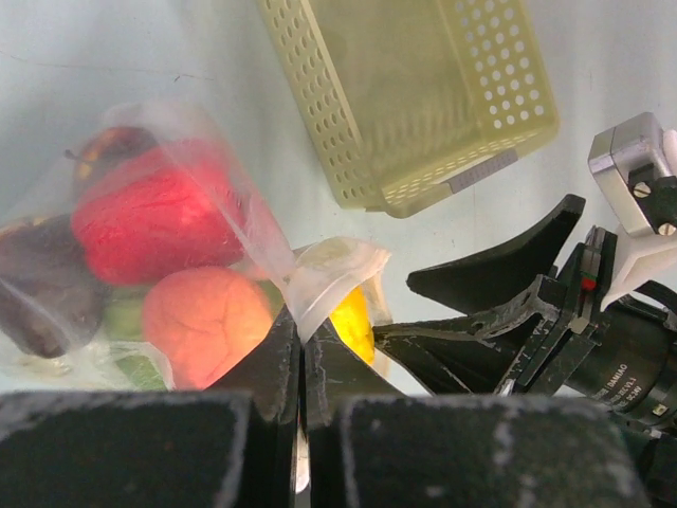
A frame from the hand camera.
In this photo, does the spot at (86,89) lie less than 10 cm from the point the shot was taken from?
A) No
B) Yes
A) No
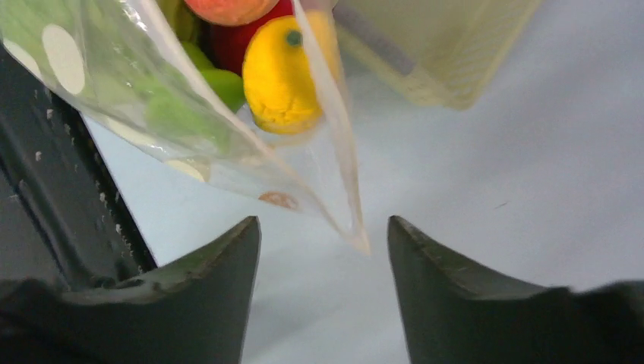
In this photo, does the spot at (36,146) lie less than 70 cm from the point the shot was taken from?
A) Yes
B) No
A) Yes
